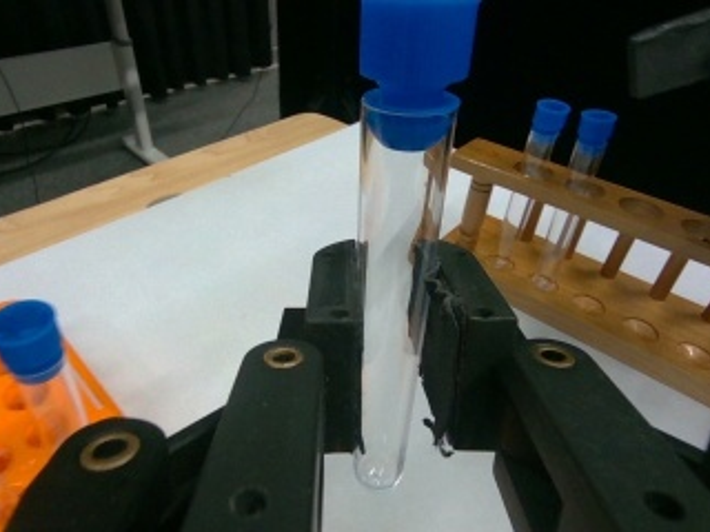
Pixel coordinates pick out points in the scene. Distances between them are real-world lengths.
Straight-line distance, the spot at column 358, row 304 to the spot at column 220, row 362? Answer in a sentence.
It comes to 20 centimeters.
whats closer to the camera the wooden rack at column 673, row 227 or the blue cap at column 416, row 52
Answer in a sentence.
The blue cap is nearer.
Is the spot at column 220, row 362 or is the spot at column 358, row 304 the farther one from the camera? Tell me briefly.
The spot at column 220, row 362, by depth.
Please give distance of the wooden rack at column 673, row 227 from the blue cap at column 416, row 52. Answer in a sentence.
It's about 24 centimeters.
Order the spot at column 351, row 495 and the spot at column 520, row 459 by distance to the camera: which is closest? Answer in a sentence.
The spot at column 520, row 459 is closer.
Quick one: the spot at column 114, row 103 or the spot at column 449, row 400, which is farther out from the camera? Tell me briefly.
The spot at column 114, row 103, I'd say.
How far is the spot at column 622, row 160 from where the picture was taken? Tell me briefly.
Around 81 centimeters.
How much distance lies between the spot at column 520, row 459 and the spot at column 622, row 160, point to point? Tell me briefly.
Roughly 87 centimeters in a straight line.
